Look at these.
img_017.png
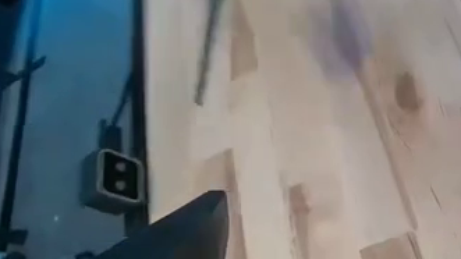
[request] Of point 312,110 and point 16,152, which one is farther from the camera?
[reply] point 16,152
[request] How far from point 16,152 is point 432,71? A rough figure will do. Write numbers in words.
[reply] two thousand three hundred fifty-four millimetres
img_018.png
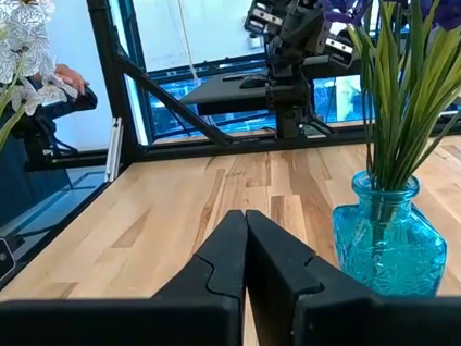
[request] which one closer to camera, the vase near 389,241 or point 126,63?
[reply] the vase near 389,241
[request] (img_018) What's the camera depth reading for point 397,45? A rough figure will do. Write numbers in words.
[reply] two hundred twelve millimetres
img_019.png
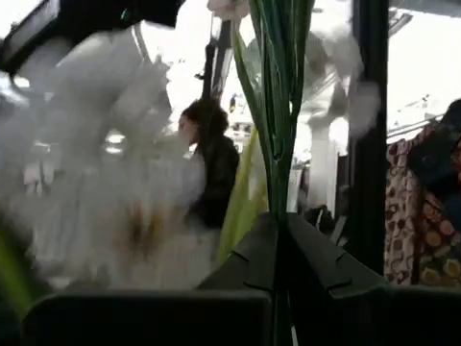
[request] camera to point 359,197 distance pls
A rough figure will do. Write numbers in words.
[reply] three hundred seventeen millimetres
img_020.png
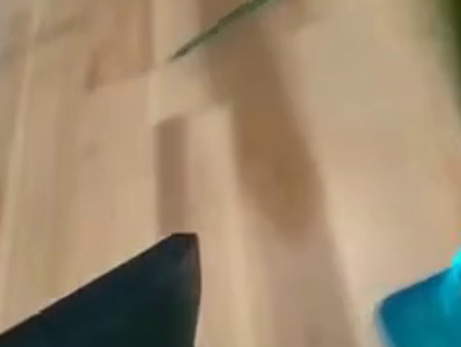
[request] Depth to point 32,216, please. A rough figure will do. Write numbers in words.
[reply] three hundred sixty-three millimetres
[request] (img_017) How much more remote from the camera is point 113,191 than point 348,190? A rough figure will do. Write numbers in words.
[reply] eighty-nine millimetres
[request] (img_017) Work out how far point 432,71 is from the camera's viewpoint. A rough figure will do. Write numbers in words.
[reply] three hundred twenty-one millimetres
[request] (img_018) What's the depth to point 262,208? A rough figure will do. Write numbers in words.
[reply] five hundred thirty-one millimetres
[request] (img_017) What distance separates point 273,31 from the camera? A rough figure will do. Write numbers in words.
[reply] four hundred thirty-six millimetres
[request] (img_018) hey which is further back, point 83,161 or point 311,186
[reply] point 83,161
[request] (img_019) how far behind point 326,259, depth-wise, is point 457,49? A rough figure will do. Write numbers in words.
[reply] two thousand four hundred thirty-five millimetres
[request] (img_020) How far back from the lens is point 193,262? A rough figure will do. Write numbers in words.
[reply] one hundred seven millimetres
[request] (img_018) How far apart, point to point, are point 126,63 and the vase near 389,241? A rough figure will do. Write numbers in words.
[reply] six hundred fifty-seven millimetres
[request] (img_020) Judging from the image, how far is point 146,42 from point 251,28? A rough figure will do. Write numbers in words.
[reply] seventy-one millimetres
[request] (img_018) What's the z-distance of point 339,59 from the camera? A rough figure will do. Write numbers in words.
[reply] five hundred sixty-seven millimetres
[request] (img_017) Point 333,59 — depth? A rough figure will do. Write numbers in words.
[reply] three hundred eighty-one millimetres
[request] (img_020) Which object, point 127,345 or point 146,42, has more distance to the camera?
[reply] point 146,42
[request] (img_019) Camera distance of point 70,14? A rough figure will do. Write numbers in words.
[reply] two hundred ninety-two millimetres
